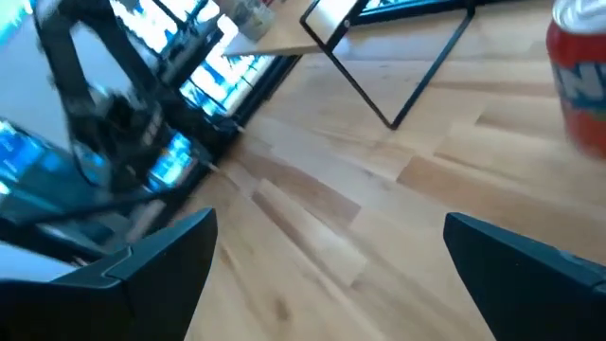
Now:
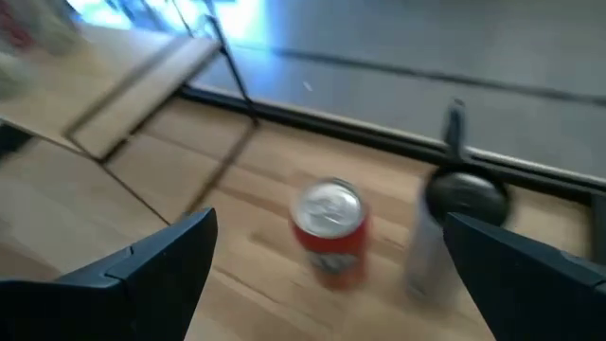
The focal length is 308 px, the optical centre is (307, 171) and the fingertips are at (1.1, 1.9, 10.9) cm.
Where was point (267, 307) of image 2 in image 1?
[502, 184]
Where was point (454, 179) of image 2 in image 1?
out of view
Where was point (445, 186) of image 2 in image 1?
out of view
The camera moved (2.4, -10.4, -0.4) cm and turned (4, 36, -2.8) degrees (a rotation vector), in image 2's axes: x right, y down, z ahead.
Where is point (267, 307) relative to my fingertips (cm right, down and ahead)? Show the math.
Match in image 1: (502, 184)
Lens distortion: small
Without the rotation = (502, 184) rotated by (-4, -36, 2.8) degrees = (286, 206)
Shift in y = 206 − 307 = -101 px
Pixels from centre = 206 − 171 = 35 px
Depth = (focal length × move down − pixels from centre × move ahead) / shift = (308 × (-10.4) − 35 × (-0.4)) / (-101) = (-3203.2 − (-14)) / (-101) = -3189.2 / (-101) = 31.6 cm
Right of the camera ≈ -4.2 cm
Down from the camera ≈ 14.1 cm
Offset = (right, down, depth) − fingertips = (-4.2, 14.1, 31.6) − (1.1, 1.9, 10.9) = (-5.3, 12.2, 20.7) cm
Between the fingers? no
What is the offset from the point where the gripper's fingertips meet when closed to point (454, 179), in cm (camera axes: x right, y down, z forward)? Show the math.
Match in image 1: out of view, so can't triangulate
Estimated depth ≈ 20.1 cm
Right of the camera = (x − centre x) × depth / focal length = (454 − 307) × 20.1 / 308 = 9.6 cm
Down from the camera = (y − centre y) × depth / focal length = (179 − 171) × 20.1 / 308 = 0.5 cm
Offset = (right, down, depth) − fingertips = (9.6, 0.5, 20.1) − (1.1, 1.9, 10.9) = (8.5, -1.4, 9.2) cm
Between the fingers? no
